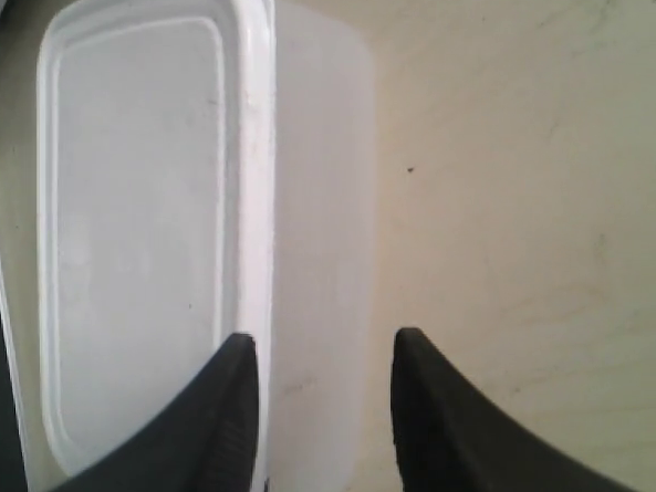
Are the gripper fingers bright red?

No, the gripper fingers are black.

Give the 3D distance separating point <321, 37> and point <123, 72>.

7.2 cm.

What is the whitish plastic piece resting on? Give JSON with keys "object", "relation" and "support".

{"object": "whitish plastic container", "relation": "on", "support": "light beige surface"}

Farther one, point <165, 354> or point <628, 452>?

Point <165, 354>.

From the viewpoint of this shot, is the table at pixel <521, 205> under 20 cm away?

Yes.

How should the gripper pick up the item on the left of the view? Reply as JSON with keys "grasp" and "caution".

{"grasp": "close the fingers across the rim or one side wall", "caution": "use light force, since it looks like thin plastic that could flex"}

